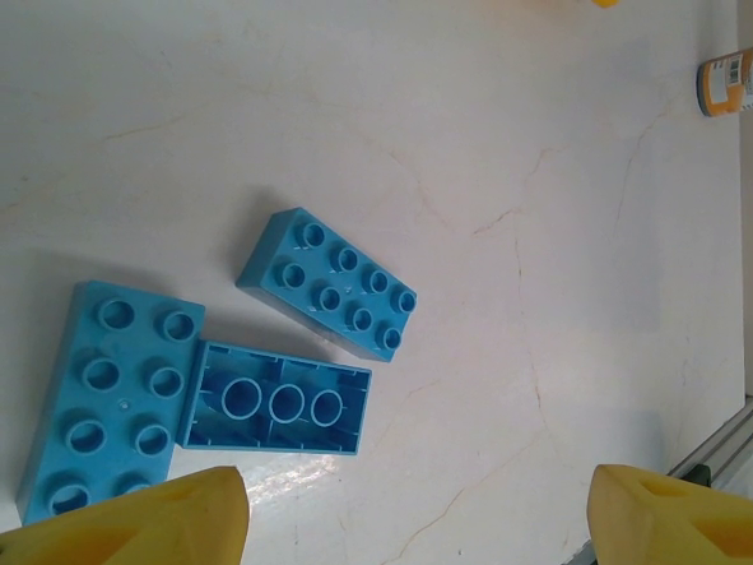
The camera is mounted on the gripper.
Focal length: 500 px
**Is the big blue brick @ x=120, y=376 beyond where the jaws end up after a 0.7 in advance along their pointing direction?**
yep

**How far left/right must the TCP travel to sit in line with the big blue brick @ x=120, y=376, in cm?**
left 7.8 cm

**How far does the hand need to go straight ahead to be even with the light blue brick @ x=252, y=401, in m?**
0.060 m

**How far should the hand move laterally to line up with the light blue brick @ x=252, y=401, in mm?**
left 51 mm

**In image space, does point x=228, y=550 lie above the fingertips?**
nope

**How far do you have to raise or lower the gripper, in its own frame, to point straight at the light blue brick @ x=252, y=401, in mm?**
down 24 mm

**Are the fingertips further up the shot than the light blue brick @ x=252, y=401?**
nope

